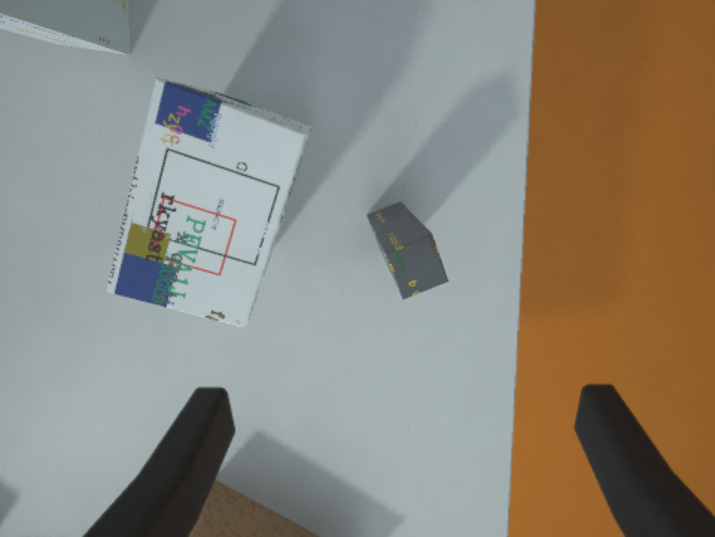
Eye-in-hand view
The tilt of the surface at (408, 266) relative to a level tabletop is 0 degrees.
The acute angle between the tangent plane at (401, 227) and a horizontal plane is 90 degrees.
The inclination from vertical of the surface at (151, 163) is 90 degrees.
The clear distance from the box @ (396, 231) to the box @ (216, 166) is 4.9 cm.
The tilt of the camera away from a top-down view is 18 degrees.
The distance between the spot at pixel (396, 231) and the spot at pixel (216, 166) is 10.1 cm.
